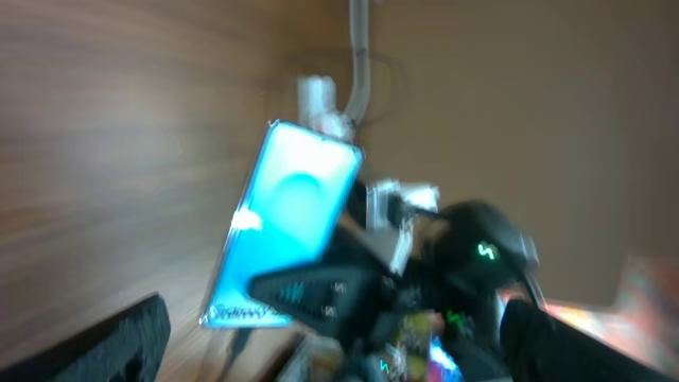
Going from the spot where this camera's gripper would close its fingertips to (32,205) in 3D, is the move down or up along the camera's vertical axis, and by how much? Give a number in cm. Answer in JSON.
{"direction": "up", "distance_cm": 2.5}

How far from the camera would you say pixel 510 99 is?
2.571 feet

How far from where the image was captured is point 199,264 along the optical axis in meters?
0.369

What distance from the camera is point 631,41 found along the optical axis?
2.256 ft

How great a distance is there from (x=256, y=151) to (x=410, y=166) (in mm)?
545

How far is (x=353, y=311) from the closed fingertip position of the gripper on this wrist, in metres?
0.163

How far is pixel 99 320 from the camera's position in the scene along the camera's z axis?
10.78 inches

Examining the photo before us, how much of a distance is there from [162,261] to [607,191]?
0.882 meters

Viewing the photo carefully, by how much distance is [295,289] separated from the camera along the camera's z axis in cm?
23.8

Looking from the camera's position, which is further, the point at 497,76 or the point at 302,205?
the point at 497,76

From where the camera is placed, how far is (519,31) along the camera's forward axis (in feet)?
2.462

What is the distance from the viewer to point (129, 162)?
280 millimetres

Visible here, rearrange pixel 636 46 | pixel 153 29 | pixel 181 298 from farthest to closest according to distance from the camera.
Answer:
pixel 636 46, pixel 181 298, pixel 153 29

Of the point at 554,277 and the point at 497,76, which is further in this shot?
the point at 554,277

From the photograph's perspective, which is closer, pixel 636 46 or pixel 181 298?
pixel 181 298

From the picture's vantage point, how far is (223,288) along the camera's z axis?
0.220 m

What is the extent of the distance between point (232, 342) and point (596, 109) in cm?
83.5

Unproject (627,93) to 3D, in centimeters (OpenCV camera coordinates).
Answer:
(59.8, -20.4, 70.8)

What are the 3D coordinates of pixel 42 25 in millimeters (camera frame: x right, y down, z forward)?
(-187, -104, 214)

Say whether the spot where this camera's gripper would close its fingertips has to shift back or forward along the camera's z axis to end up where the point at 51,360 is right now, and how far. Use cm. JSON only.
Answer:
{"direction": "back", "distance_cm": 3.6}

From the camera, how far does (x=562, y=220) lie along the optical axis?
80.3 cm

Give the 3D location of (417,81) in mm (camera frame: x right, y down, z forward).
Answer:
(191, -274, 848)

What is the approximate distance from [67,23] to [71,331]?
21.7 centimetres

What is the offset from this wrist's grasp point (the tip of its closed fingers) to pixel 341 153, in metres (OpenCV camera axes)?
(0.002, -0.058, 0.122)

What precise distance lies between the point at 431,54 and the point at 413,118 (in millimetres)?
155

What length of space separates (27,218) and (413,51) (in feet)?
2.661

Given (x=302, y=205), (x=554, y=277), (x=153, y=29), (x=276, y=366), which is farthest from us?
(x=554, y=277)
